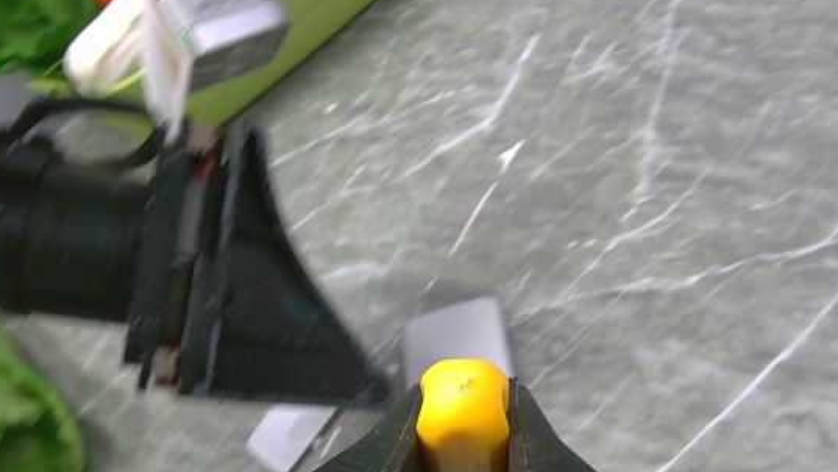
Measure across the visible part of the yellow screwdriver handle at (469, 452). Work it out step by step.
True span ≈ 1.5 cm
Edges: (426, 452), (506, 452)
Span in pixels = 506 - 426 = 80 px
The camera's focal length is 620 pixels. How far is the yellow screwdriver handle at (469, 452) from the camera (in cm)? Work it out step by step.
Distance = focal length * true span / span in pixels = 620 * 1.5 / 80 = 11.6 cm
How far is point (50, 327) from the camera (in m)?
0.450
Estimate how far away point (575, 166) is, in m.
0.379
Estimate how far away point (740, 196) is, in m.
0.332
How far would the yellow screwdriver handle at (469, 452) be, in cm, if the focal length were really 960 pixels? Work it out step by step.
Distance = focal length * true span / span in pixels = 960 * 1.5 / 80 = 18.0 cm
